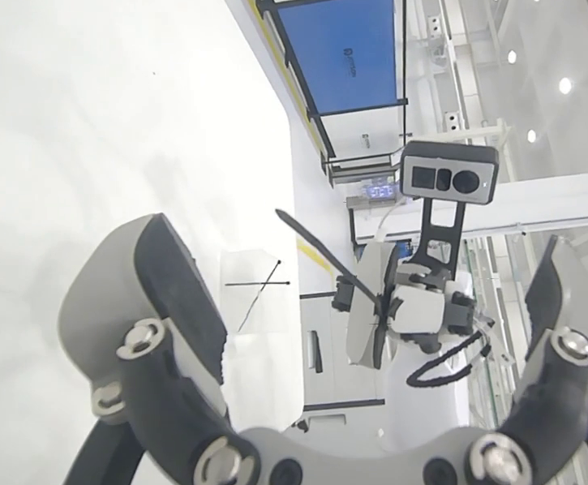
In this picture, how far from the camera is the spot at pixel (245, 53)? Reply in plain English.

In camera coordinates, the spot at pixel (245, 53) has a depth of 0.562 metres.

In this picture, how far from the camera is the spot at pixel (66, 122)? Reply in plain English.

In camera coordinates, the spot at pixel (66, 122) has a depth of 0.256 metres.

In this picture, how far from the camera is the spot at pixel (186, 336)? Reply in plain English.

In camera coordinates, the spot at pixel (186, 336) has a depth of 0.093 metres.

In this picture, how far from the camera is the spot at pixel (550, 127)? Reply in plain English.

In camera coordinates, the spot at pixel (550, 127) has a depth of 4.051 metres.

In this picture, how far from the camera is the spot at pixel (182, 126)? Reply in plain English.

In camera coordinates, the spot at pixel (182, 126) has a depth of 0.385 metres.

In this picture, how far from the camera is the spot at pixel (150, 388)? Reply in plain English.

In camera coordinates, the spot at pixel (150, 388) has a depth of 0.077 metres.

